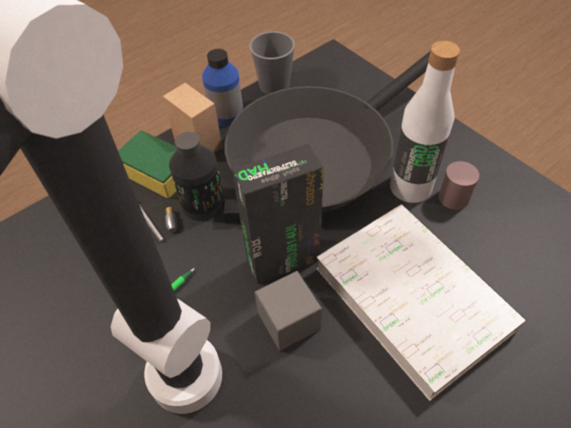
- Is it more than 170 cm from the camera to pixel (183, 198)?
A: Yes
B: No
- B: No
- How far apart are the sponge seen at (149, 162) and pixel (206, 137) in real space, point to point?
A: 57.8 cm
B: 16.8 cm
C: 9.1 cm
D: 31.2 cm
- C: 9.1 cm
- does the sponge seen at (149, 162) sit further than 60 cm away from the lens
A: Yes
B: No
- A: Yes
- From the camera, how far is the bottle seen at (223, 86)?
A: 218.6 cm
B: 366.8 cm
C: 130.2 cm
D: 77.6 cm
- D: 77.6 cm
